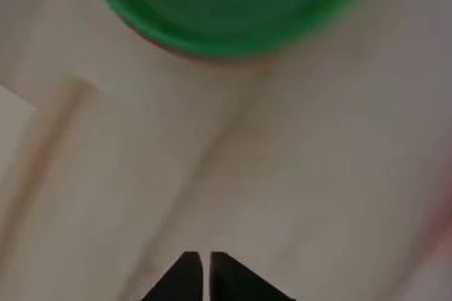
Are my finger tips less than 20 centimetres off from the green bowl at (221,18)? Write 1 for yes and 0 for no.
1
